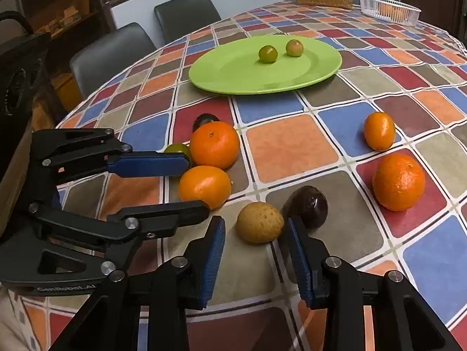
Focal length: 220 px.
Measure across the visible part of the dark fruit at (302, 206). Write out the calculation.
Actual size ≈ 2.7 cm
Edge pixels: (285, 203), (328, 212)
Size in pixels = sqrt((328 - 285)^2 + (212 - 203)^2) = 44 px
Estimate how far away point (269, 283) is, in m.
0.114
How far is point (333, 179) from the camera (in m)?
0.156
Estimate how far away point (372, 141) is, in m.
0.161
